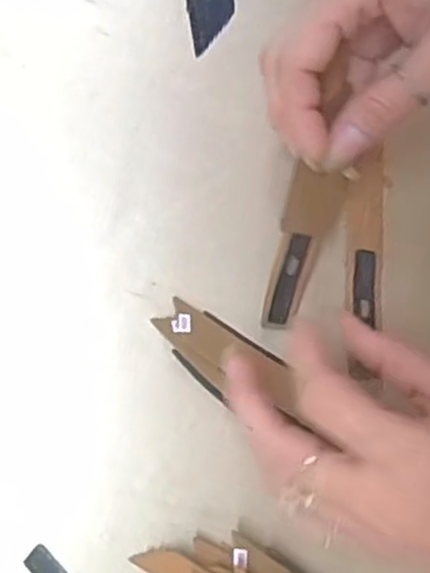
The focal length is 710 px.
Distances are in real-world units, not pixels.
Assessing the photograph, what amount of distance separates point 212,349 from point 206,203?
0.069m

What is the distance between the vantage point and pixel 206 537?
0.319 meters

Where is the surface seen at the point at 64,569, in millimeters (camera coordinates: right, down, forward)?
(-65, 120, 308)

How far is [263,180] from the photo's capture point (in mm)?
345

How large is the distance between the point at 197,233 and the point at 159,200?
0.93 inches

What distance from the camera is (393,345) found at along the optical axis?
304 mm

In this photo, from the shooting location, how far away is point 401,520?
0.255m

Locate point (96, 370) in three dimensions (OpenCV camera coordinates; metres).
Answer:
(-0.053, 0.037, 0.321)

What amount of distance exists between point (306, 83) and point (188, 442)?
0.528 feet

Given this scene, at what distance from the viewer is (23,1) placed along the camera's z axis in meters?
0.337

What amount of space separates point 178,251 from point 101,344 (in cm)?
5.6

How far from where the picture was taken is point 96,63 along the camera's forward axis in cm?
33.6

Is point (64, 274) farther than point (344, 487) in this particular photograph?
Yes

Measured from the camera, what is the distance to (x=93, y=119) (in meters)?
0.333

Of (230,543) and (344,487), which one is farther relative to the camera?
(230,543)

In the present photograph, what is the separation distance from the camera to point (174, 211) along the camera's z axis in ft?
1.105

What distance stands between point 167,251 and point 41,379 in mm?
82

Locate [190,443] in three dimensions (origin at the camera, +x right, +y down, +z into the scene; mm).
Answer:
(-11, 69, 322)

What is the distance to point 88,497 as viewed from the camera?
12.33 inches

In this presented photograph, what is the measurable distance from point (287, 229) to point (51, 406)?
0.130 m
